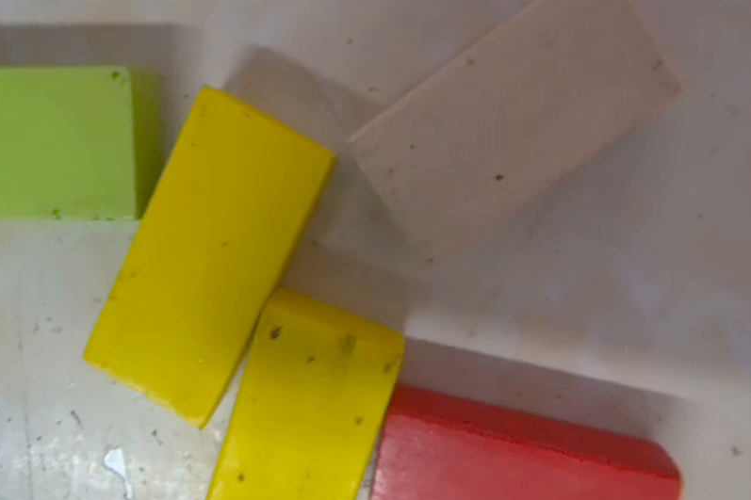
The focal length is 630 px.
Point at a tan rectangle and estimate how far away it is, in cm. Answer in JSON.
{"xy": [512, 106], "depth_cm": 12.8}
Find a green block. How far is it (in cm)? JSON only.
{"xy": [1, 143], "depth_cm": 13.2}
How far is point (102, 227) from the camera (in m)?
0.148
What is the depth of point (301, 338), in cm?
13.2
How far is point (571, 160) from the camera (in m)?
0.128
